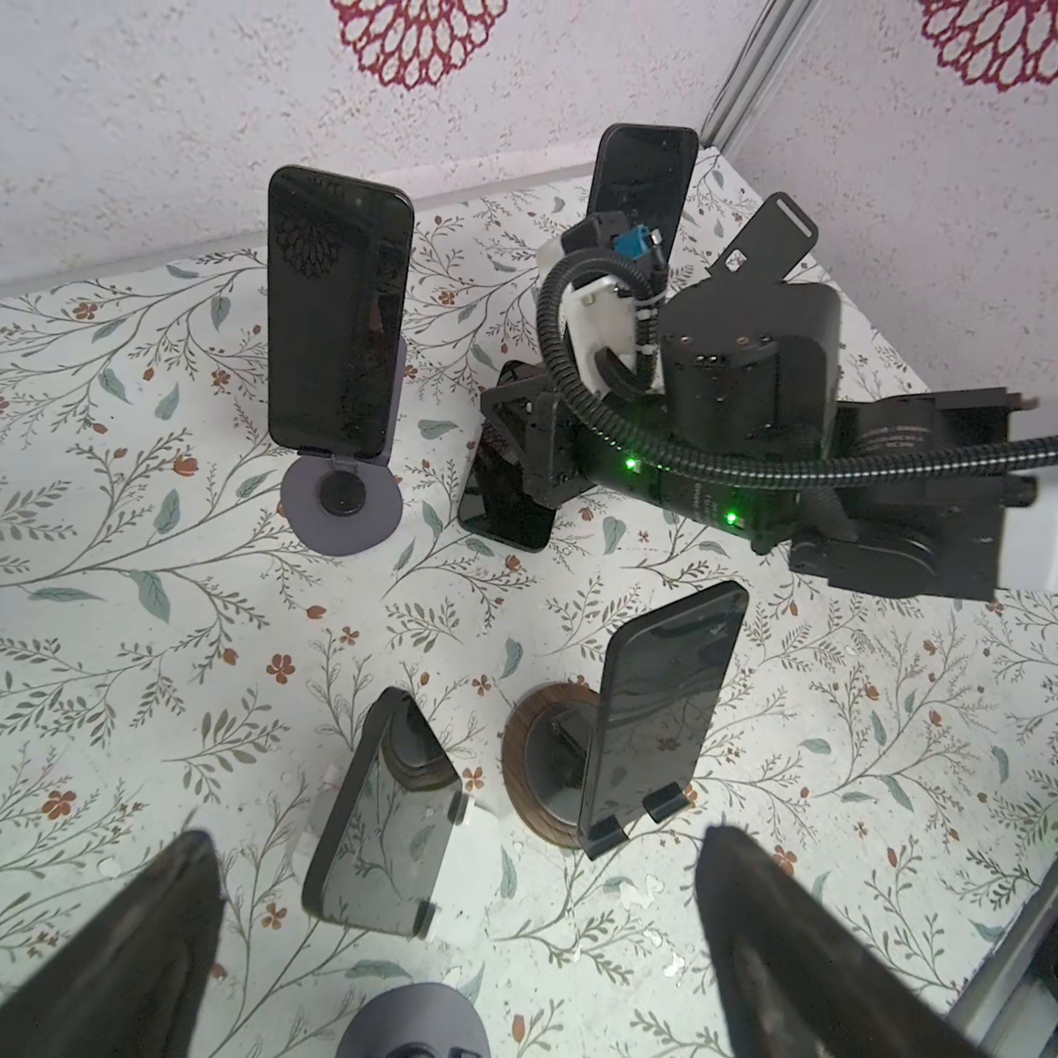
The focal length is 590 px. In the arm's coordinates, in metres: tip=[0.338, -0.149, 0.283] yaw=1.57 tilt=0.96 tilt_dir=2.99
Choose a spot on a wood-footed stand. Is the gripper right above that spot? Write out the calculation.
Wood-footed stand: pixel (550, 725)
Going straight down, the gripper lands at: (383, 859)
Gap right in the picture ≈ 0.114 m
Gap up in the picture ≈ 0.070 m
Picture right, in the arm's axes = (cos(yaw), sin(yaw)) = (cos(1.57), sin(1.57)) = (0.001, 1.000)
Picture up, in the arm's axes = (-sin(yaw), cos(yaw)) = (-1.000, 0.001)
Move = gap right × picture right + gap up × picture up = 0.114 × (0.001, 1.000) + 0.070 × (-1.000, 0.001) = (-0.070, 0.114) m
Target = tip + move = (0.338, -0.149) + (-0.070, 0.114) = (0.268, -0.035) m
Distance to move = √((-0.070)² + 0.114²) = 0.134 m
Lined up (within 0.02 m)? 0.134 ≥ 0.02, so no
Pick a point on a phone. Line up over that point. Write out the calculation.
Phone: pixel (339, 222)
Going straight down, the gripper lands at: (383, 859)
Gap right in the picture ≈ -0.040 m
Gap up in the picture ≈ 0.262 m
Picture right, in the arm's axes = (cos(yaw), sin(yaw)) = (cos(1.57), sin(1.57)) = (0.001, 1.000)
Picture up, in the arm's axes = (-sin(yaw), cos(yaw)) = (-1.000, 0.001)
Move = gap right × picture right + gap up × picture up = -0.040 × (0.001, 1.000) + 0.262 × (-1.000, 0.001) = (-0.262, -0.040) m
Target = tip + move = (0.338, -0.149) + (-0.262, -0.040) = (0.076, -0.189) m
Distance to move = √((-0.262)² + (-0.040)²) = 0.265 m
Already lined up (within 0.02 m)? 0.265 ≥ 0.02, so no
